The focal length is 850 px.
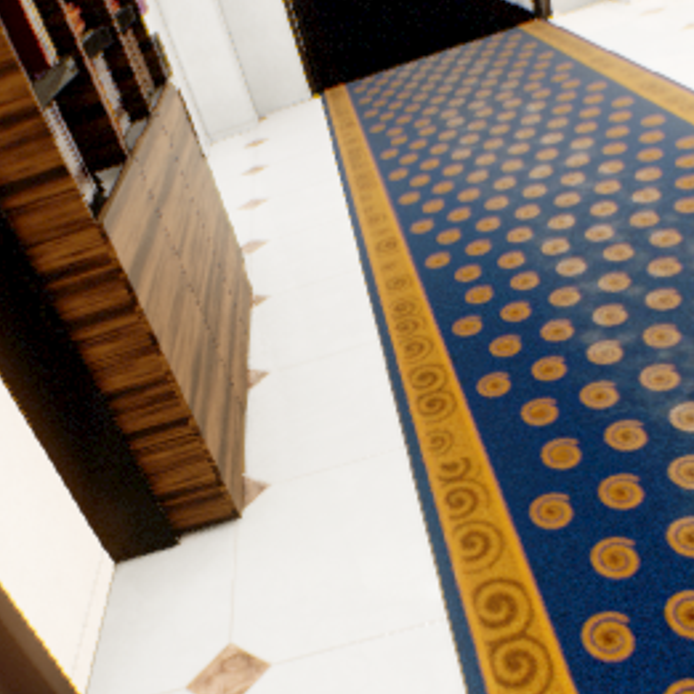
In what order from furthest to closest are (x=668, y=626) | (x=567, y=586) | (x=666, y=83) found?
(x=666, y=83) → (x=567, y=586) → (x=668, y=626)

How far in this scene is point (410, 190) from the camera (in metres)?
4.66

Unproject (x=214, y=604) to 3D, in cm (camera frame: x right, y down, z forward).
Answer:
(-36, 70, 221)

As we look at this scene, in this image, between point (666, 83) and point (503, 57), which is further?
point (503, 57)

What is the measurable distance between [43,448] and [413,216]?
247 centimetres

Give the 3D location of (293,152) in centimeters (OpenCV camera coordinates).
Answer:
(-37, -128, 610)

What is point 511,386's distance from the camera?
8.89ft

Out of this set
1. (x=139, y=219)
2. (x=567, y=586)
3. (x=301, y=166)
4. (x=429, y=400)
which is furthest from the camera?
(x=301, y=166)

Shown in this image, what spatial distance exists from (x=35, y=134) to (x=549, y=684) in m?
1.64

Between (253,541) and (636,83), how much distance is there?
3.87m

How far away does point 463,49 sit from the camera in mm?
7285

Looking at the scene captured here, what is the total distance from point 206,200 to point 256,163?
2646 mm

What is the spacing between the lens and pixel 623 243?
3.37m

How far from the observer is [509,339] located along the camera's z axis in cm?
298

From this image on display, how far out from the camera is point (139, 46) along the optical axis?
11.9 feet

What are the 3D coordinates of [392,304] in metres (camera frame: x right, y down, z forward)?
(0.18, -0.15, 3.50)

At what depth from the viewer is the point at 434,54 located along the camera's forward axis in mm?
7452

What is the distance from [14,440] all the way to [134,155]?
0.95 m

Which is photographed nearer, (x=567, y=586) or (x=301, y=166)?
(x=567, y=586)

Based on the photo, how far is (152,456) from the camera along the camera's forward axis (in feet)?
7.78

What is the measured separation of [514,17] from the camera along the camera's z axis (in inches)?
306

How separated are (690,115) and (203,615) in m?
3.52
